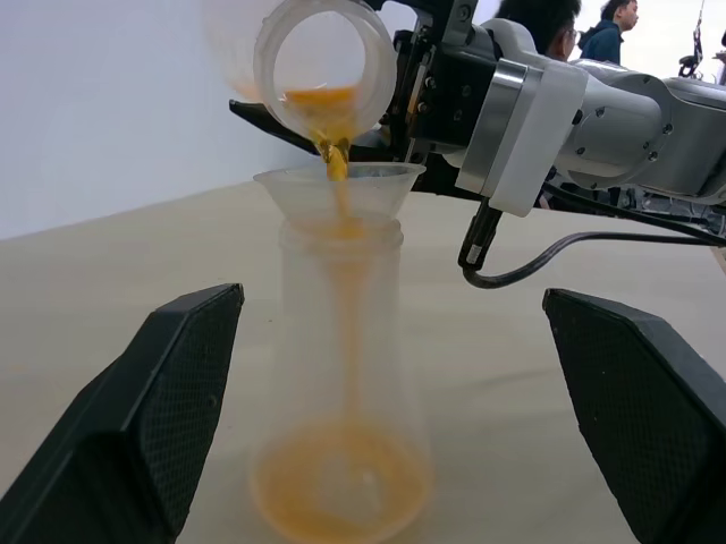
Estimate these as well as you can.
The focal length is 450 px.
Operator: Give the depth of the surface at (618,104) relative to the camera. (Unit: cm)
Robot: 18.9
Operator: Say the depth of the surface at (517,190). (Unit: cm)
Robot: 15.5
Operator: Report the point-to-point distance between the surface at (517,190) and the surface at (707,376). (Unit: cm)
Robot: 10.3
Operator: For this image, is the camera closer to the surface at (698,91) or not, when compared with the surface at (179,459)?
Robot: no
